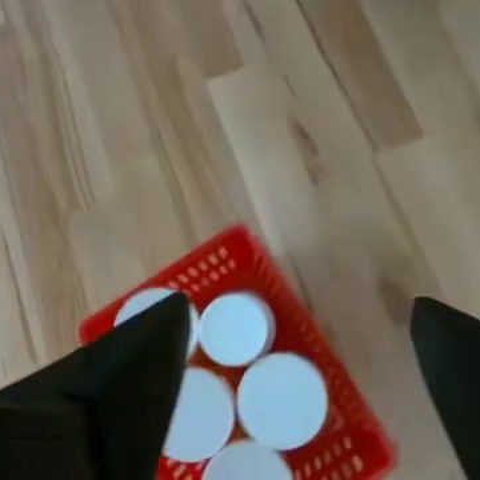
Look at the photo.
Given the red basket at <228, 266> and the round white cap at <282, 394>, the farther one from the lens is the red basket.
